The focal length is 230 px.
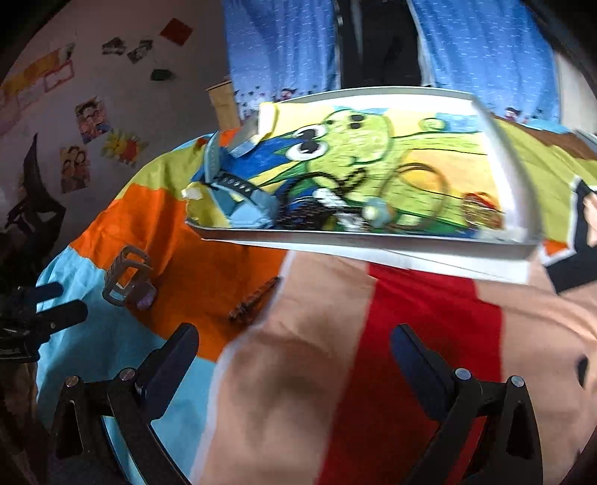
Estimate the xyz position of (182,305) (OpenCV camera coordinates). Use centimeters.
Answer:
(-9.5, 3.9, 17.6)

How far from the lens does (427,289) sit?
0.154 metres

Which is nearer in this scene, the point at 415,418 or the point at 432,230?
the point at 415,418

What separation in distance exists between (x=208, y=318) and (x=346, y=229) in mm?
129

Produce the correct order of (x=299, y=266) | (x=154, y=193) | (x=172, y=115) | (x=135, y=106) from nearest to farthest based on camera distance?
(x=299, y=266) < (x=154, y=193) < (x=135, y=106) < (x=172, y=115)

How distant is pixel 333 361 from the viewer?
0.489 ft

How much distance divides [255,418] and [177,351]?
2.59 inches

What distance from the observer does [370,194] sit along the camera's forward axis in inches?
7.83

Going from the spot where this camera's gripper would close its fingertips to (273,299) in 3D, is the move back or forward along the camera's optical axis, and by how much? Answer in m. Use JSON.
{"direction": "forward", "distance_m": 0.063}

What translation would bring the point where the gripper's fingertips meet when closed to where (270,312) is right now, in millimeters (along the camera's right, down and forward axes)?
(-21, 6, 55)

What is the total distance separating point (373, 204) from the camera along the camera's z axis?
0.166 metres

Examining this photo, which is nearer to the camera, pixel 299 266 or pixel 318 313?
pixel 318 313

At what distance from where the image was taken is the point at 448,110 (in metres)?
0.216

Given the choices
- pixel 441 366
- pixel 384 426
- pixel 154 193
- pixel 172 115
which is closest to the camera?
pixel 441 366

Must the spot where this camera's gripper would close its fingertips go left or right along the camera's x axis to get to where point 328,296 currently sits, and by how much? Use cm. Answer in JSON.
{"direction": "right", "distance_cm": 2.6}

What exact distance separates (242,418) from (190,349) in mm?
57

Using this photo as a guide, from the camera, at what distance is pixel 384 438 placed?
0.279 ft

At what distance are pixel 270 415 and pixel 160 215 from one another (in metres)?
0.320

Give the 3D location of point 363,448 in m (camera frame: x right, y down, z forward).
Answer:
(0.035, 0.094, 0.082)

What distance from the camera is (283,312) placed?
182 millimetres

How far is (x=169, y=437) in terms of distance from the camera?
0.102 m

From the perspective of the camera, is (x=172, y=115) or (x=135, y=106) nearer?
(x=135, y=106)

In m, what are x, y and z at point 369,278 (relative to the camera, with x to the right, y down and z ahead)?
(0.060, 0.015, 0.177)

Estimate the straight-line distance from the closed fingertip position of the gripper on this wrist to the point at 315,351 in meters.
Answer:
0.042

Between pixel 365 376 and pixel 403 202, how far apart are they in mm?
145

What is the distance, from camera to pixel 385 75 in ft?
2.287

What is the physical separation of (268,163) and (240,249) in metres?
0.131
